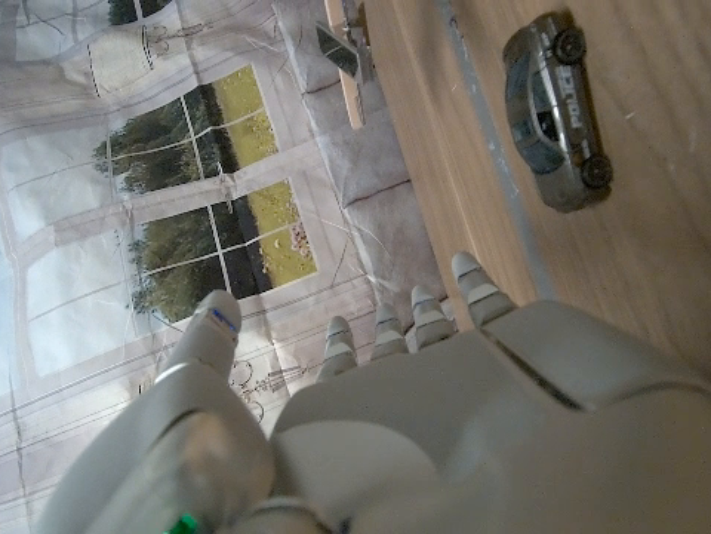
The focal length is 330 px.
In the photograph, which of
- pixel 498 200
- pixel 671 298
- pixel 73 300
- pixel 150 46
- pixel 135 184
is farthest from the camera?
pixel 150 46

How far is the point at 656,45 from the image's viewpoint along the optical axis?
107mm

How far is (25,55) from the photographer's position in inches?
22.73

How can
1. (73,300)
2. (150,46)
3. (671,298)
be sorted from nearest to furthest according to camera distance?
(671,298) < (73,300) < (150,46)

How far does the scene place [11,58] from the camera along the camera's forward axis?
1.869 feet

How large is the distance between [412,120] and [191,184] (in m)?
0.336

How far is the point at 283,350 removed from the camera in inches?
17.12

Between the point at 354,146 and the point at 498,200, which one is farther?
the point at 354,146

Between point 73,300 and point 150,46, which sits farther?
point 150,46

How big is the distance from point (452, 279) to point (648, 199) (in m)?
0.303

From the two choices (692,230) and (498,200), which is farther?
(498,200)

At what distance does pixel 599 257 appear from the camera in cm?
15.8

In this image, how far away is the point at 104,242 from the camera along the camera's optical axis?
45.2cm

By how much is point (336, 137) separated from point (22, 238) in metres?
0.490

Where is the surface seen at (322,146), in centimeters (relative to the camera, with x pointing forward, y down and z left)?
(50.9, -17.0, 5.3)

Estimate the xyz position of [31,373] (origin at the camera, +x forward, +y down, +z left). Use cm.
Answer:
(43.5, 13.7, 45.4)

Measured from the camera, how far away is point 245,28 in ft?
1.843

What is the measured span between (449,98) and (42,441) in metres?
0.627

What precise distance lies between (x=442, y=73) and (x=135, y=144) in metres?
0.487

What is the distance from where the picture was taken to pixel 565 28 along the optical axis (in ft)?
0.436

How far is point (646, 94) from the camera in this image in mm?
115

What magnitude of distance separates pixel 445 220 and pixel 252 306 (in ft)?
0.891

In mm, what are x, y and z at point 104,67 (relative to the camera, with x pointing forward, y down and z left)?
(561, -320, 441)
